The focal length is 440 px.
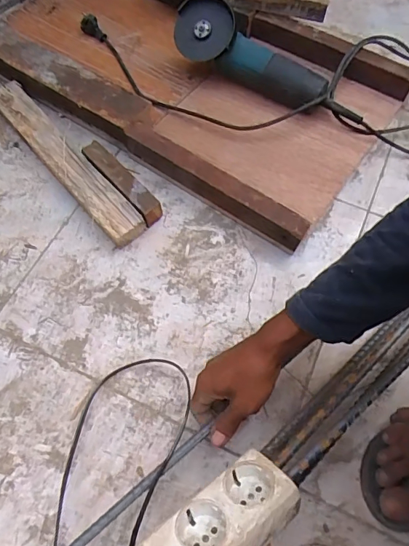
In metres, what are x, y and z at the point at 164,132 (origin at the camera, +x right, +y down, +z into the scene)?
(-0.067, -0.232, 0.719)

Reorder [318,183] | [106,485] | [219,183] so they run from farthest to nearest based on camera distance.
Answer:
[318,183]
[219,183]
[106,485]

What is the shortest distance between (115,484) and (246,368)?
0.208m

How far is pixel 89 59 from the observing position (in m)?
0.801

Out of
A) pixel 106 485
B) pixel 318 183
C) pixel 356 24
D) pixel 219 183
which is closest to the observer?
pixel 106 485

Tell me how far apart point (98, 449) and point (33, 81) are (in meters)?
0.580

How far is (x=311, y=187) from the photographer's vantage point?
0.685 metres

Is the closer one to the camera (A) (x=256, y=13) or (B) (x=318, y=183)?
(B) (x=318, y=183)

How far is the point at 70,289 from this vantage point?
1.980ft

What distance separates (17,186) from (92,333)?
0.282 meters

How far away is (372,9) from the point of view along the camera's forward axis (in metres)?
0.916

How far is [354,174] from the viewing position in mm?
707

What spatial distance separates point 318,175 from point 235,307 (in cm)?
26.3

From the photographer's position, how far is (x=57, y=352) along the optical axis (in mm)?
564

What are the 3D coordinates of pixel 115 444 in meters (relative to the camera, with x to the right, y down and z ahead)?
(-0.104, 0.198, 0.519)

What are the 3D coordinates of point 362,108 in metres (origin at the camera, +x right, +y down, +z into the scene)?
(0.272, -0.285, 0.761)

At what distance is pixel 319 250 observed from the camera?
2.114 feet

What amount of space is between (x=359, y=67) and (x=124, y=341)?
2.010 feet

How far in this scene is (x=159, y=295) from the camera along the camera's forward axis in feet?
1.981

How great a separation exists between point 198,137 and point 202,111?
2.22 inches

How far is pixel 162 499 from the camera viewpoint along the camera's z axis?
501 millimetres

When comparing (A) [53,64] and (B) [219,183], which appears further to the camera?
(A) [53,64]

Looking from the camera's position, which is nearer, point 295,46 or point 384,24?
point 295,46
